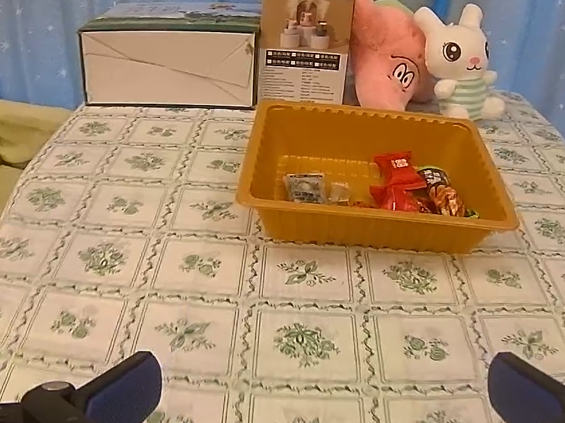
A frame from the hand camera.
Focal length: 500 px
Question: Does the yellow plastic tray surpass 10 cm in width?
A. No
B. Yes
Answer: B. Yes

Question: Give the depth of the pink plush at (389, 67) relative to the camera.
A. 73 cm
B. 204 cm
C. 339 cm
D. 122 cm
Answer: A. 73 cm

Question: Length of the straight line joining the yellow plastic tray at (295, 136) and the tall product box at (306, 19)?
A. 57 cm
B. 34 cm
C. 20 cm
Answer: C. 20 cm

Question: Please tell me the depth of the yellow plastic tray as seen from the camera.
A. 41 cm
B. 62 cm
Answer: B. 62 cm

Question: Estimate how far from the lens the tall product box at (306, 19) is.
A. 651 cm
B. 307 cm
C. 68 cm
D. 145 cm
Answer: C. 68 cm

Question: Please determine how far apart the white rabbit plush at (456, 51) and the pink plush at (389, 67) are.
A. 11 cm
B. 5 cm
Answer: A. 11 cm

